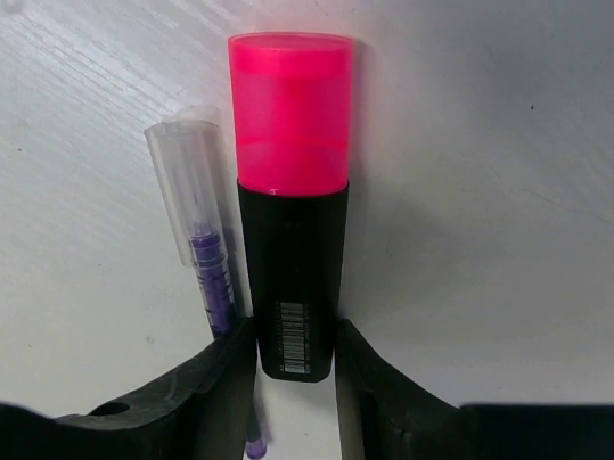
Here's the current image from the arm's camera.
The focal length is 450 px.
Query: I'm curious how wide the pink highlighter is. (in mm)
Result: 26 millimetres.
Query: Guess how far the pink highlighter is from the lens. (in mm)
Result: 89 millimetres.
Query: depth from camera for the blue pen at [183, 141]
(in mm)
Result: 115 millimetres.
